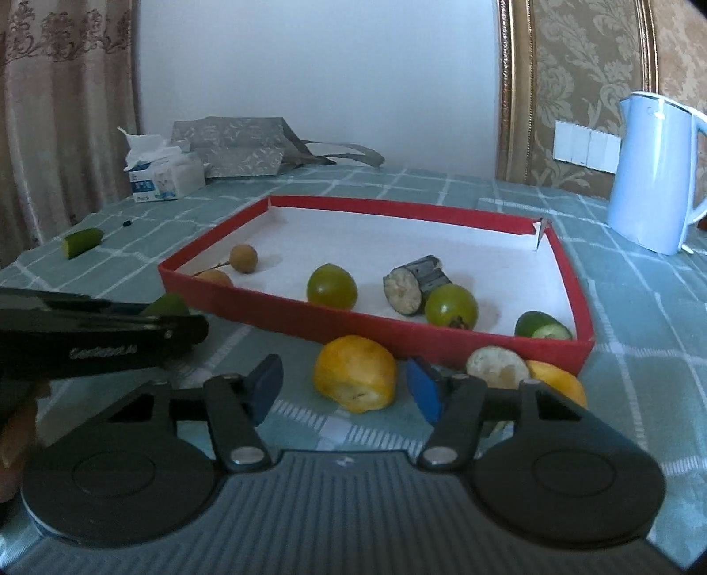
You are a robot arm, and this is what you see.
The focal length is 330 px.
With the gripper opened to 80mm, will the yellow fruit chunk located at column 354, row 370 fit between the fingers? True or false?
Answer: True
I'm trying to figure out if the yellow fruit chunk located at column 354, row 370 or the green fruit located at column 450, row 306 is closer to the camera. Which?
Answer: The yellow fruit chunk
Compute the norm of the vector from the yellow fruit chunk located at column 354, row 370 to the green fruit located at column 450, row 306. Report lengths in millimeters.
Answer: 75mm
